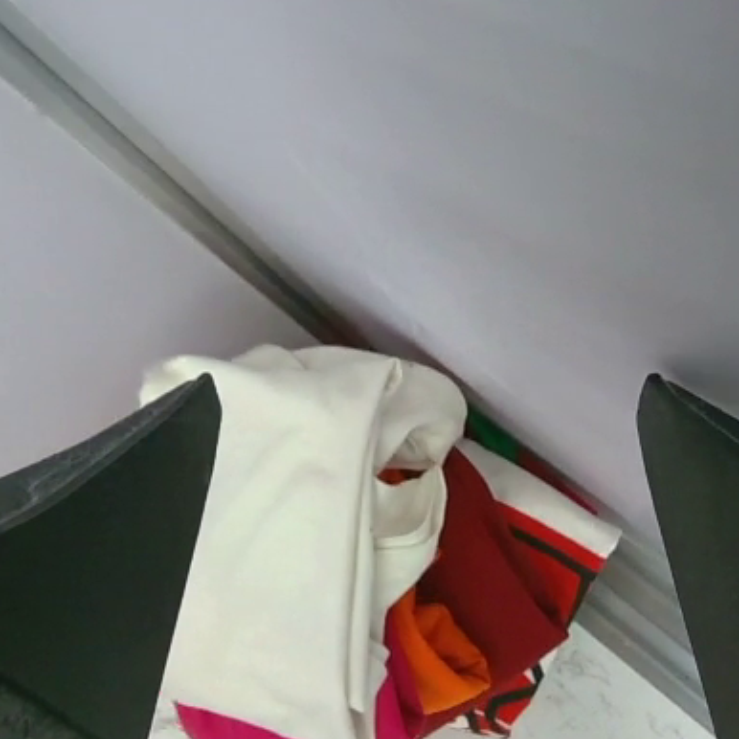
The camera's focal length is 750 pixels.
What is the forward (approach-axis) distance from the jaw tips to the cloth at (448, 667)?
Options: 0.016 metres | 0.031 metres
0.031 metres
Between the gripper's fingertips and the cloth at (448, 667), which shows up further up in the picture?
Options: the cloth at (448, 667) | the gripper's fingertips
the gripper's fingertips
